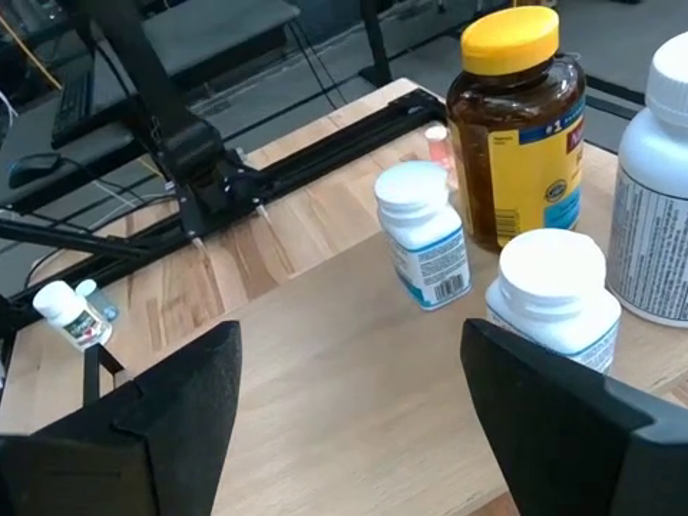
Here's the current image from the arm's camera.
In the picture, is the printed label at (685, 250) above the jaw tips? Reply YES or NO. YES
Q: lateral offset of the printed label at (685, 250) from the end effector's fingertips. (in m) right by 0.148 metres
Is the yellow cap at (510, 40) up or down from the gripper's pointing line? up
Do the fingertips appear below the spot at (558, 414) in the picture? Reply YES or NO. NO
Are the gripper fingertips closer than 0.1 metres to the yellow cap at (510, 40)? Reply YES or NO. NO
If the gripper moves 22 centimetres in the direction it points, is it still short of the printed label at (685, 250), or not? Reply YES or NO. NO
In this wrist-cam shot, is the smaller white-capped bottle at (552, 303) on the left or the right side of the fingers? right
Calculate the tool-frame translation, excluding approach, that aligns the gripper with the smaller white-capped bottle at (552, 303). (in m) right by 0.082 metres, down by 0.024 metres
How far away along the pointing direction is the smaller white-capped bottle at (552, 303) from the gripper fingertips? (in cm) approximately 6.8 centimetres
